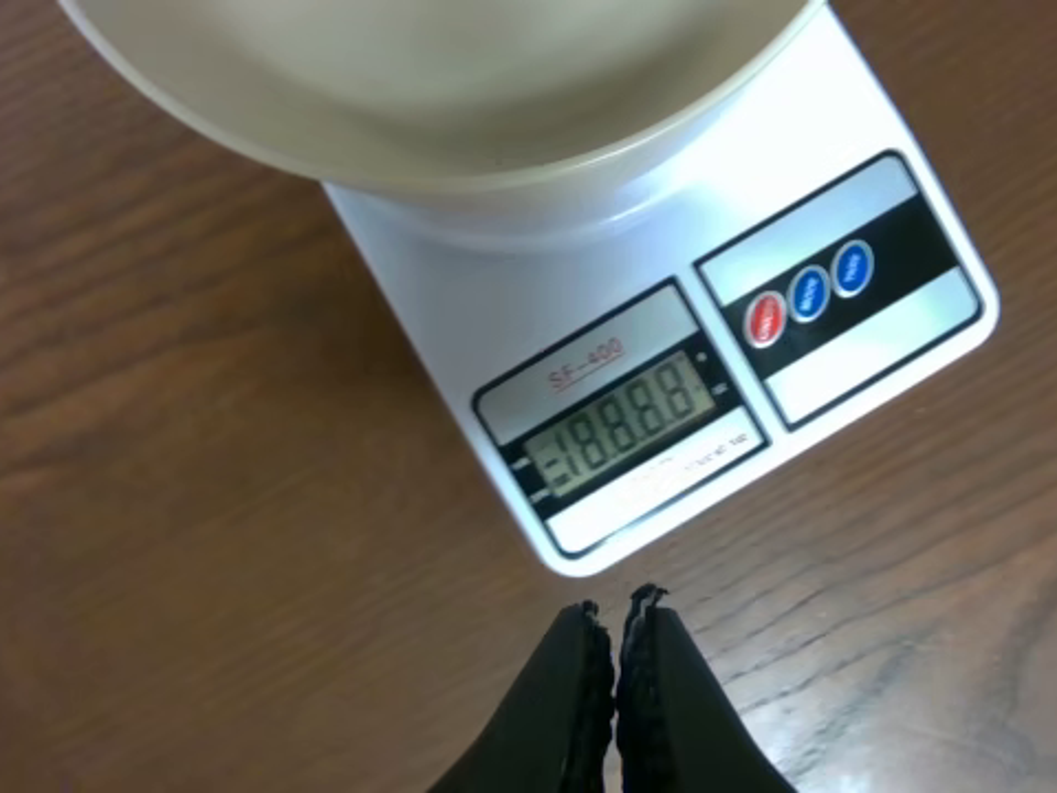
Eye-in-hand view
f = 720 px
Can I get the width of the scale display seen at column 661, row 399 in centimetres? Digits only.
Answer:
1.8
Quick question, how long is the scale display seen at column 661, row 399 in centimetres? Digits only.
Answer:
5.1
